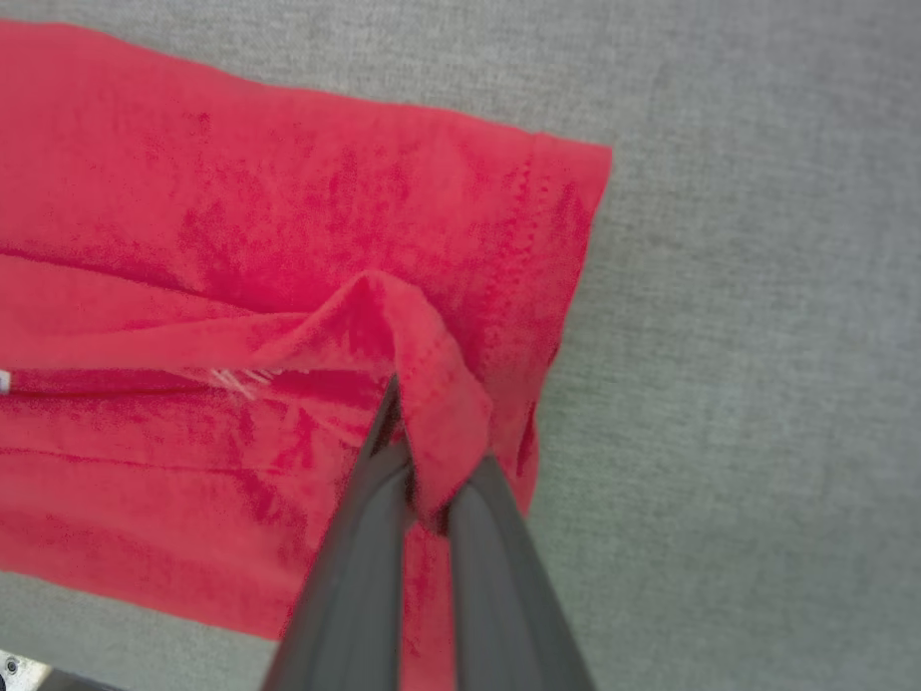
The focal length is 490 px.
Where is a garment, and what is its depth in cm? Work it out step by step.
Location: (83, 199)
Edges: (83, 589), (200, 65)
Span in pixels = √((200 - 83)² + (589 - 65)²) = 537 px
Actual span ≈ 14.0 cm
Depth = focal length · actual span / span in pixels = 490 · 14.0 / 537 = 12.8 cm
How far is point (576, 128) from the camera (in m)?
0.115
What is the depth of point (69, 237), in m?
0.122
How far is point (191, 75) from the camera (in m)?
0.115
